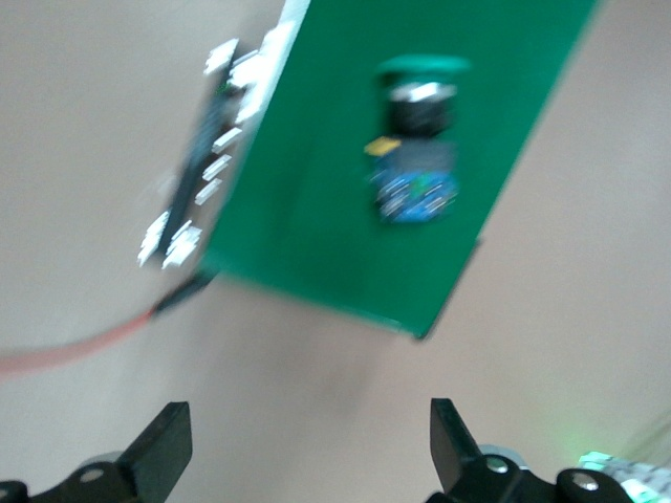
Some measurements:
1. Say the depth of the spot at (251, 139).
20.5 cm from the camera.
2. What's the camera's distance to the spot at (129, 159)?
It's about 25.9 cm away.
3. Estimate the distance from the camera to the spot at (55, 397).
About 29.8 cm from the camera.
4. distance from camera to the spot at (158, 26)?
About 23.9 cm from the camera.
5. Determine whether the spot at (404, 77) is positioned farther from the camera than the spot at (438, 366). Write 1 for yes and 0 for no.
0
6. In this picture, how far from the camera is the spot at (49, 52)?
That's 23.2 cm.
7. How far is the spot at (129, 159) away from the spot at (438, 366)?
That's roughly 29.7 cm.
